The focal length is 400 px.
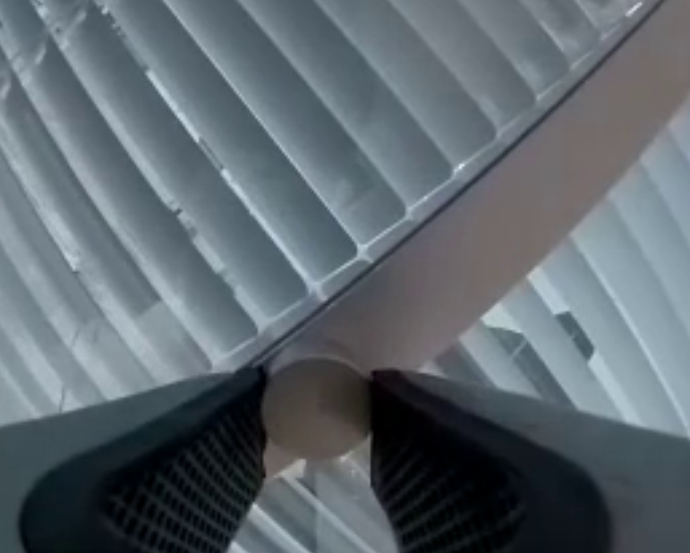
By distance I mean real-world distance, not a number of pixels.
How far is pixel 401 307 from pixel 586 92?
0.10 meters

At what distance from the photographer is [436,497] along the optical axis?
0.09 metres

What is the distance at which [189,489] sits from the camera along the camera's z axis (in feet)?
0.28

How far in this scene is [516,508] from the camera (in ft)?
0.21

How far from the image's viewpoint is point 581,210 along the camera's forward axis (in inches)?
4.94

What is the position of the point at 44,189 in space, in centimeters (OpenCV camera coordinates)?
(-11.4, -2.8, 12.8)

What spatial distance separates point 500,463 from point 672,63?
0.15m

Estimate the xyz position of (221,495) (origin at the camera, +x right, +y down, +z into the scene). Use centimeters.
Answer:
(-3.1, 5.8, 10.3)

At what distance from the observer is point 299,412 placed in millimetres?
119

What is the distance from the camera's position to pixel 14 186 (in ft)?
0.42

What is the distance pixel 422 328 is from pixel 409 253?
0.02 metres

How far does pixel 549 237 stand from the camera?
12.6cm

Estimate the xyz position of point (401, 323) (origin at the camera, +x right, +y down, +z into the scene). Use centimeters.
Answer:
(1.7, 1.5, 12.7)

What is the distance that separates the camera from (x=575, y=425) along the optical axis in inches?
3.07

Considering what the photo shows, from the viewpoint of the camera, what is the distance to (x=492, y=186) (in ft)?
0.40
